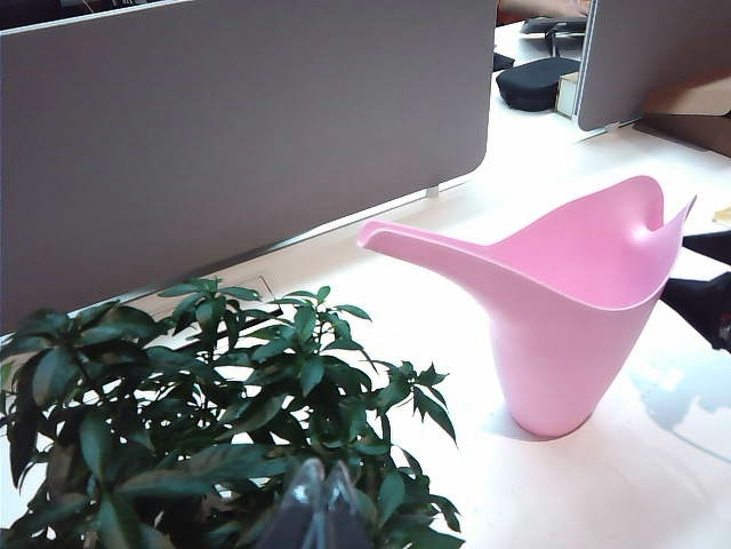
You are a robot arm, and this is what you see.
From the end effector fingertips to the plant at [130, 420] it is 0.123 m.
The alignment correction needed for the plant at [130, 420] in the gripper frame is 0.080 m left and 0.058 m down.
